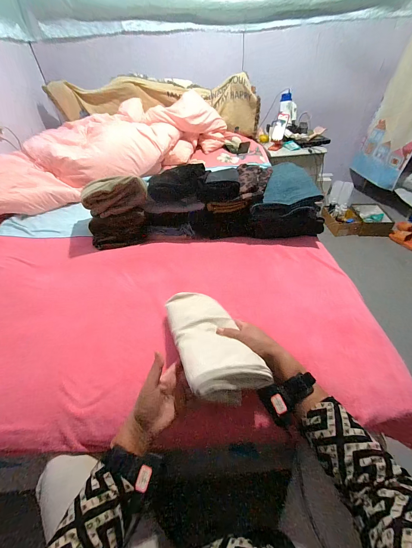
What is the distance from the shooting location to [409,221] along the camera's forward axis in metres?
1.875

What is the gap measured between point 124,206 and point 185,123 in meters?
1.046

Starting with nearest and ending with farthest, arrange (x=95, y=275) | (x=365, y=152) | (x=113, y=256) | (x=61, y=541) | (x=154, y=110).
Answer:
(x=61, y=541)
(x=95, y=275)
(x=113, y=256)
(x=154, y=110)
(x=365, y=152)

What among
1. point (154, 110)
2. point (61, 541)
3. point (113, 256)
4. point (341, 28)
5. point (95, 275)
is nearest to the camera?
point (61, 541)

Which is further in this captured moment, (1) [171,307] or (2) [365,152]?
(2) [365,152]

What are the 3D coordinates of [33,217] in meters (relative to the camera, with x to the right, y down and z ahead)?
(-0.785, -0.260, 1.097)

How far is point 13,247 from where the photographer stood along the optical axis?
937mm

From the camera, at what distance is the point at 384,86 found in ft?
5.884

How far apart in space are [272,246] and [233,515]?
71.5 cm

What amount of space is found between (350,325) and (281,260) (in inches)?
11.47

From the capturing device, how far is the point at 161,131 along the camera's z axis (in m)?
1.436

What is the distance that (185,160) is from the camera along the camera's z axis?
5.266ft

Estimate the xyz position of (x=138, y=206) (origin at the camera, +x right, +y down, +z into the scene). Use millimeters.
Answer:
(-253, -253, 900)

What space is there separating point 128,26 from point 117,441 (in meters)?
2.320

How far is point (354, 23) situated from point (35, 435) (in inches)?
108.21

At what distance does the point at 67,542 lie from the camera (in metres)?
0.298

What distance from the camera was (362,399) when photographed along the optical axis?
1.540 ft

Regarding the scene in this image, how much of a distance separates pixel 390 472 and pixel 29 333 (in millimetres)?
777

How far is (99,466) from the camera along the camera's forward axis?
0.362 meters

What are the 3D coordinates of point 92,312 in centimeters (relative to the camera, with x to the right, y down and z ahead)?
(-32.4, 11.0, 69.1)

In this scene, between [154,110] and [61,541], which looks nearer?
[61,541]

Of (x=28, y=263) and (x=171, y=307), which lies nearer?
(x=171, y=307)

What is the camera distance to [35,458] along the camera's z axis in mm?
680
